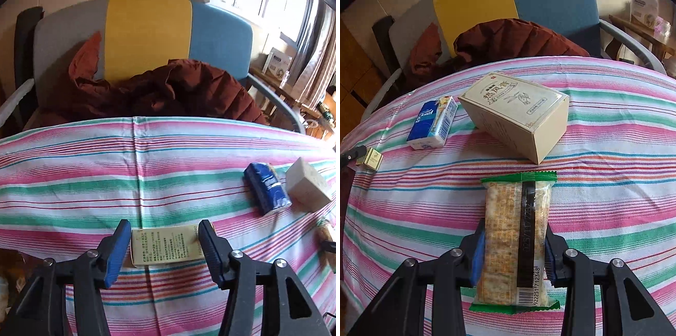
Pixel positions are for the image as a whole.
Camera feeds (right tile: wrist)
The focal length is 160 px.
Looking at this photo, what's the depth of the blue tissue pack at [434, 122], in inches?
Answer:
Depth: 6.9 inches.
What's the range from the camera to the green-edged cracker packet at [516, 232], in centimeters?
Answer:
That's 9.5 centimeters.
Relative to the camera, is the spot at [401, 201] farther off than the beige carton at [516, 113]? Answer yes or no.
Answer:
Yes
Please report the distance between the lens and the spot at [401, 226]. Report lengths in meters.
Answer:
Somewhere near 0.147 meters.
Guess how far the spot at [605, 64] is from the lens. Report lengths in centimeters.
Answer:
20.1 centimeters or so.
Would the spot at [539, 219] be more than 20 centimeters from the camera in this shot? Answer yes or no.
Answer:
No
